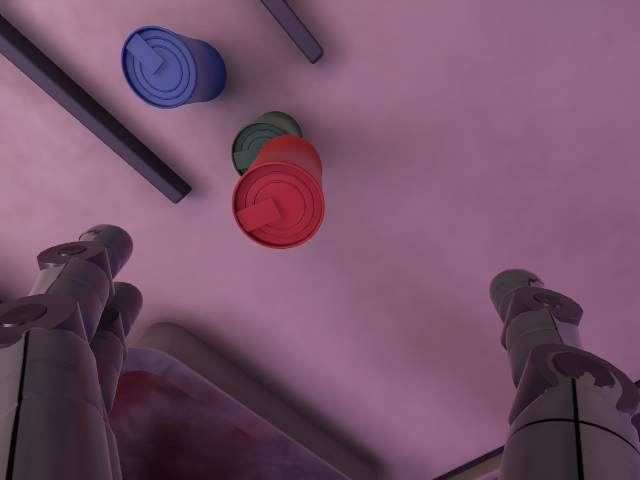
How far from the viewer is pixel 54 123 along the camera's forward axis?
0.345 m

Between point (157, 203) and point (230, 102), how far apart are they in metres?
0.142

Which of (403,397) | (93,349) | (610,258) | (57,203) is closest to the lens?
(93,349)

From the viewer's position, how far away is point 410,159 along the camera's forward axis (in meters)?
0.362

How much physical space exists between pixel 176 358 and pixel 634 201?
1.856 feet

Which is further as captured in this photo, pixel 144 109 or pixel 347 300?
pixel 347 300

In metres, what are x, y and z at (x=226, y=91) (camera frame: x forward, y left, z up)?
(0.332, 0.092, 0.146)

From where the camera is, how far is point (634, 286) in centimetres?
43.2

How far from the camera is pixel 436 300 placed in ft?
1.446

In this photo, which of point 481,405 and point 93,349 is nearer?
point 93,349

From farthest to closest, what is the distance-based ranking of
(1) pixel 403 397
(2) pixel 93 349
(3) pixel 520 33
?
(1) pixel 403 397
(3) pixel 520 33
(2) pixel 93 349

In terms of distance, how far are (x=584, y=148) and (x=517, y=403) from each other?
1.266 feet

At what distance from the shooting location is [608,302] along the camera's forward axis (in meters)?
0.443

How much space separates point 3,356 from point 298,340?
0.429 meters

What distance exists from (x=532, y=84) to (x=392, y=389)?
431mm

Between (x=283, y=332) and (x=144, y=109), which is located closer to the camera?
(x=144, y=109)

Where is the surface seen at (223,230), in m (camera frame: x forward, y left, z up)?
(0.397, 0.113, 0.011)

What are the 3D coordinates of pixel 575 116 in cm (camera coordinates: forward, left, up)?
(34.3, -26.0, 12.6)

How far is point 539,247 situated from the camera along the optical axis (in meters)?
0.408

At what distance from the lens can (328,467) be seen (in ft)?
1.517

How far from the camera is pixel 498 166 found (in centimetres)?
36.5

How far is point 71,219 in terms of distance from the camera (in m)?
0.390

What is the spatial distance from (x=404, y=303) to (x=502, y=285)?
33.2cm
